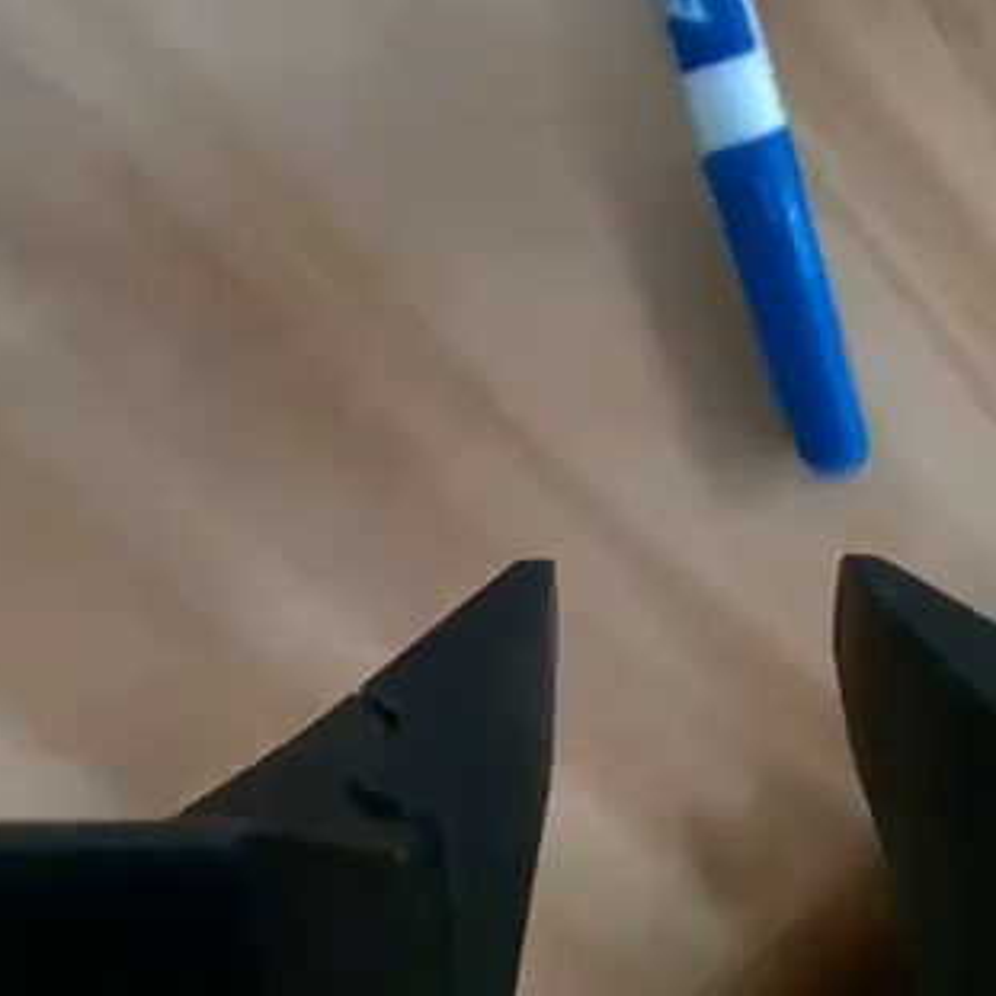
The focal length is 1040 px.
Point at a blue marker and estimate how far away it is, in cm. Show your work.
Location: (728, 72)
Opposite edges: (707, 166), (793, 141)
Size in the image = √((793 − 707)² + (166 − 141)²) = 90 px
Real size ≈ 1.2 cm
Distance = focal length × real size / size in the image = 1040 × 1.2 / 90 = 13.9 cm
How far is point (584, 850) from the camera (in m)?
0.173
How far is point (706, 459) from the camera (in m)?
0.157
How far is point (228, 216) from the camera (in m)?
0.138
